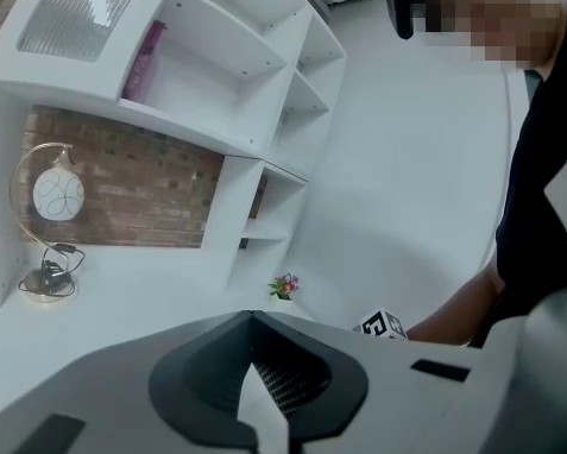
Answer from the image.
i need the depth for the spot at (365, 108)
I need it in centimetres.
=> 79.1 centimetres.
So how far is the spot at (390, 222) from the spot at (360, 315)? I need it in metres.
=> 0.426 metres.
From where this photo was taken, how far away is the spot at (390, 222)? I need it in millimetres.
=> 729 millimetres.
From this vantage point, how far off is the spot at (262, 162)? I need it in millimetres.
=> 545 millimetres.
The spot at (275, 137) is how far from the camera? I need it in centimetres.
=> 84.1 centimetres.
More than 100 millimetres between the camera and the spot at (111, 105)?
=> Yep.
